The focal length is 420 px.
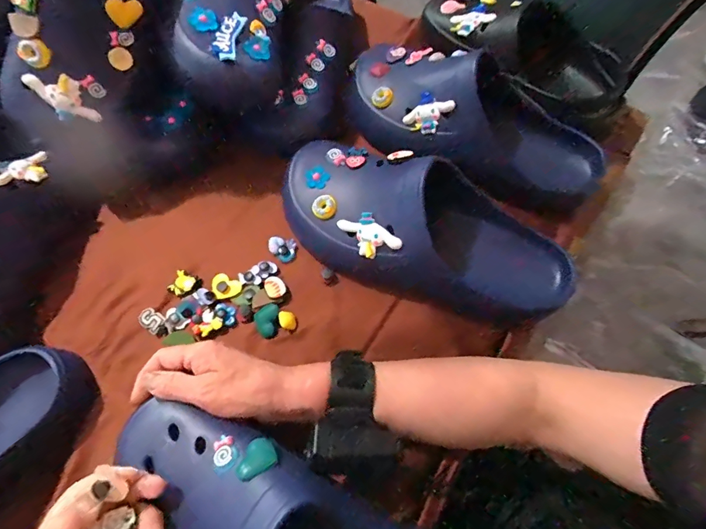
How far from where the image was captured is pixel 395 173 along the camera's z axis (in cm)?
38.9

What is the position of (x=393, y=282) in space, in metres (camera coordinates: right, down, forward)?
(0.038, 0.018, 0.399)

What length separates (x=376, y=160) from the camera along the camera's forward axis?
1.353ft

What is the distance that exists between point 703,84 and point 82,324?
1.79 metres

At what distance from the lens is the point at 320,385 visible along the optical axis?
333mm

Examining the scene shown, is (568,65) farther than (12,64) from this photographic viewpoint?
Yes

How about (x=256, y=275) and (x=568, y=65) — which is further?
(x=568, y=65)

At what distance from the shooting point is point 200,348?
33.4 centimetres

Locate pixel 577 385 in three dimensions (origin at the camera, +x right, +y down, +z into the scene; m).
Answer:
(0.170, 0.092, 0.315)

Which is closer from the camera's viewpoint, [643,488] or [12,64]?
[643,488]

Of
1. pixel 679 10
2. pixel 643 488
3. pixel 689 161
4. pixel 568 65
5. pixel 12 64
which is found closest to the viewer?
pixel 643 488

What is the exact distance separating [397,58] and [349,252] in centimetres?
24.6

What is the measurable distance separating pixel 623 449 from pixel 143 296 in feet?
1.43

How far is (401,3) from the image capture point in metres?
1.51

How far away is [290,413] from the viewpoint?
1.039 ft

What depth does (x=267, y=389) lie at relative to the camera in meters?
0.32

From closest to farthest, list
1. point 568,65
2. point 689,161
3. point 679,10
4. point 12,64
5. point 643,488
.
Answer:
point 643,488 < point 679,10 < point 12,64 < point 568,65 < point 689,161

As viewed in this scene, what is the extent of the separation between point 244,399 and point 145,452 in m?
0.09

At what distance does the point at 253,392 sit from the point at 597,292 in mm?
938

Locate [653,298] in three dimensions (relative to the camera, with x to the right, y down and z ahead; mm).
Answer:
(728, 82, 1008)

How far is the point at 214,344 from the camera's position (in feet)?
1.10

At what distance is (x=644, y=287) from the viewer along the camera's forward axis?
101.3 cm

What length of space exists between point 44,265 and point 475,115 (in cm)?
46.6
